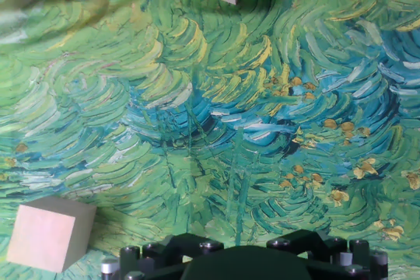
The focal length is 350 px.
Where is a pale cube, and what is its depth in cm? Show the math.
Position in the image: (47, 232)
Edge pixels: (14, 224), (88, 242)
Size in the image = √((88 - 14)² + (242 - 224)²) = 76 px
True size ≈ 7.8 cm
Depth = focal length · true size / size in the image = 350 · 7.8 / 76 = 35.9 cm
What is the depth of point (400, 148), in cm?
42.2
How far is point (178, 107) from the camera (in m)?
0.417
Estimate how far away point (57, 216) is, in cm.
35.8
